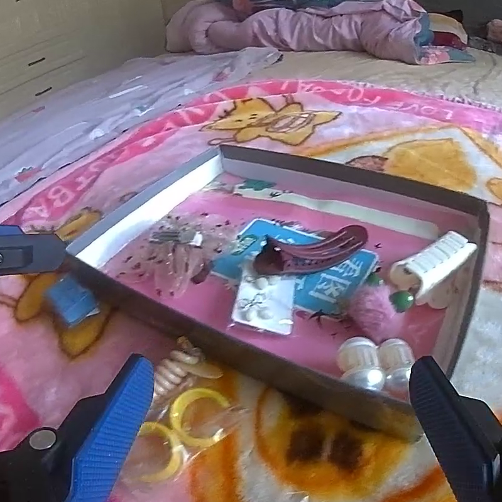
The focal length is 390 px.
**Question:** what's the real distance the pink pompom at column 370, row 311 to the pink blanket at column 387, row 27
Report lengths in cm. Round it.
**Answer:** 119

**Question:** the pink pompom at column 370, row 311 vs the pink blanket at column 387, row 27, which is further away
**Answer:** pink blanket

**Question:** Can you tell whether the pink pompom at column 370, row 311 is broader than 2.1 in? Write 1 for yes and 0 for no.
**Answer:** 0

